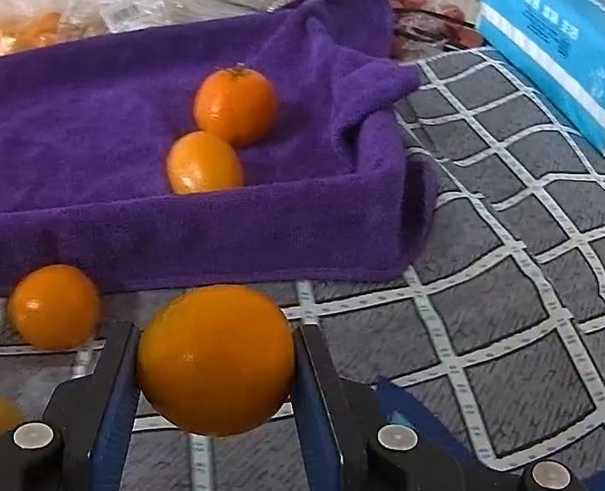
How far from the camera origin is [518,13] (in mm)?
292

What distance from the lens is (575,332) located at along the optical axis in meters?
0.16

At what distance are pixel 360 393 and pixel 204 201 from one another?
10.9 centimetres

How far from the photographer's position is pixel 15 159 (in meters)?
0.27

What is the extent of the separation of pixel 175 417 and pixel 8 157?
0.781 feet

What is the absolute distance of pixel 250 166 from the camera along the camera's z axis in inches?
9.95

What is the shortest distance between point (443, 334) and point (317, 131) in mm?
143

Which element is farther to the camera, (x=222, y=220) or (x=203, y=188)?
(x=203, y=188)

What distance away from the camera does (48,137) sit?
0.28 m

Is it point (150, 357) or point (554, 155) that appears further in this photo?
point (554, 155)

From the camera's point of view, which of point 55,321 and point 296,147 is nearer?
point 55,321

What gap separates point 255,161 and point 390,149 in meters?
0.08

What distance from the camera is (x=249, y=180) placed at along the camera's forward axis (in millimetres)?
243

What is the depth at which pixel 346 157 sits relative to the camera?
23.2 cm

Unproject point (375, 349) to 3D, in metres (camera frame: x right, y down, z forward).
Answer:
(0.025, 0.036, 0.176)

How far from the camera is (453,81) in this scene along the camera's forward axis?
12.22 inches

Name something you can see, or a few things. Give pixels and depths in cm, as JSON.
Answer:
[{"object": "purple tray", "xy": [79, 130], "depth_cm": 28.8}, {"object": "blue tissue pack", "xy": [585, 52], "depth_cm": 24.0}, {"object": "checked cloth", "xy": [585, 307], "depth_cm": 17.8}]

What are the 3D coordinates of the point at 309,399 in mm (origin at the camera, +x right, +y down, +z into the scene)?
(2, 29, 96)
